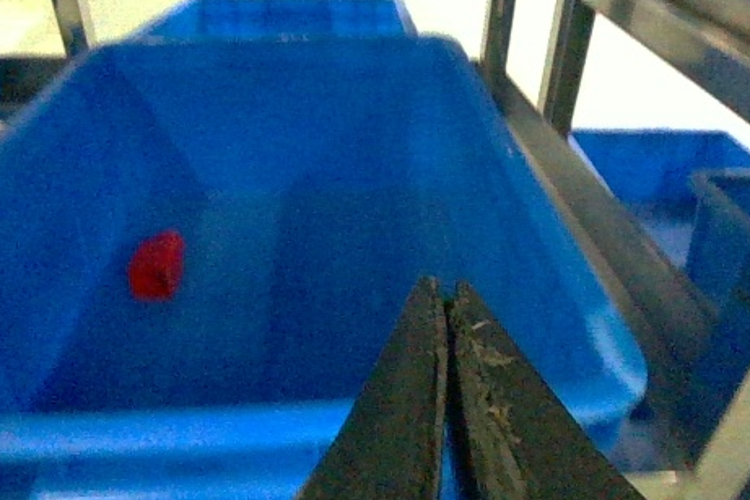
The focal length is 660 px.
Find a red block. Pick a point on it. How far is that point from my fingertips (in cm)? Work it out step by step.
Where the fingertips would meet: at (432, 308), depth ≈ 10.1 cm
Red block: at (156, 266), depth ≈ 51.4 cm
Ahead = object depth − fingertip depth = 51.4 − 10.1 = 41.3 cm
Right of the fingertips ≈ -18.0 cm
Down from the fingertips ≈ 6.0 cm
Distance = √(ahead² + right² + down²) = √(41.3² + (-18.0)² + 6.0²) = 45.4 cm
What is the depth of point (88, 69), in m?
0.53
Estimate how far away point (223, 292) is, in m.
0.53
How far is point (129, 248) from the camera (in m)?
0.57
